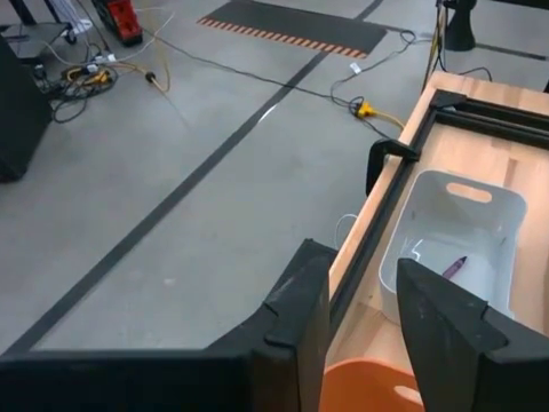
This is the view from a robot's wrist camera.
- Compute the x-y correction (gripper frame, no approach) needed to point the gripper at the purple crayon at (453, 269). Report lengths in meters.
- 0.146 m right and 0.178 m down
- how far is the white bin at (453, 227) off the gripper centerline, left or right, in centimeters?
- 16.1 cm right
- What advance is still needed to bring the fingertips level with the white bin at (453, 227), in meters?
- 0.384 m
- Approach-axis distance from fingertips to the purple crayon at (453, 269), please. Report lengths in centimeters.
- 32.2 cm
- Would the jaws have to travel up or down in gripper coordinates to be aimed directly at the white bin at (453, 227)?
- down
